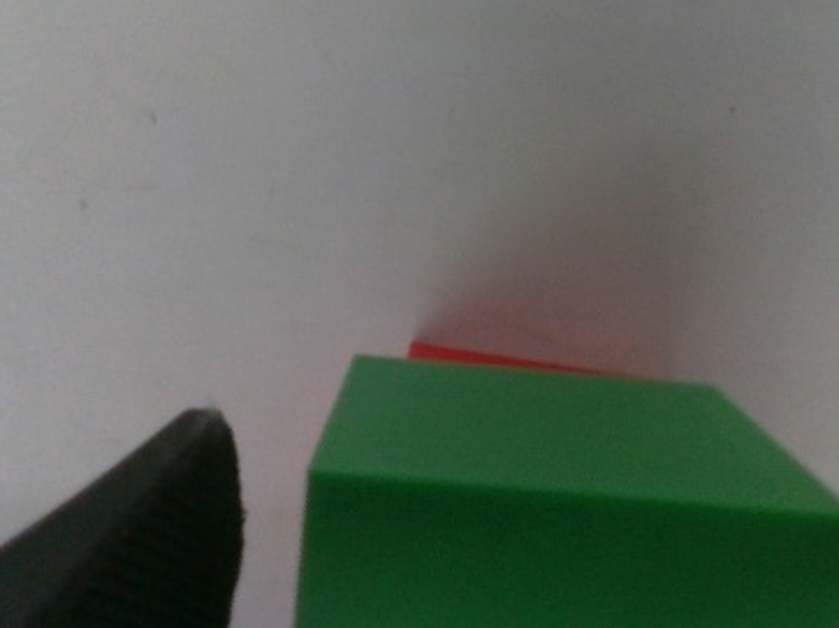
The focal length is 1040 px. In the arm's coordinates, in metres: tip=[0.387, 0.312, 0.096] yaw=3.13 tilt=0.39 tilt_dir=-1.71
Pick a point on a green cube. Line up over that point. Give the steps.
Green cube: pixel (571, 504)
Going straight down, the gripper lands at: (535, 499)
Error right in the image ≈ 0.001 m
Error up in the image ≈ 0.006 m
Image right, in the arm's axes = (cos(yaw), sin(yaw)) = (cos(3.13), sin(3.13)) = (-1.000, 0.012)
Image up, in the arm's axes = (-sin(yaw), cos(yaw)) = (-0.012, -1.000)
Move = error right · image right + error up · image up = 0.001 · (-1.000, 0.012) + 0.006 · (-0.012, -1.000) = (-0.001, -0.006) m
New position = tip + move = (0.387, 0.312) + (-0.001, -0.006) = (0.386, 0.306) m
Length of the move = √((-0.001)² + (-0.006)²) = 0.006 m
Lined up to begin with (within 0.02 m)? 0.006 < 0.02, so yes
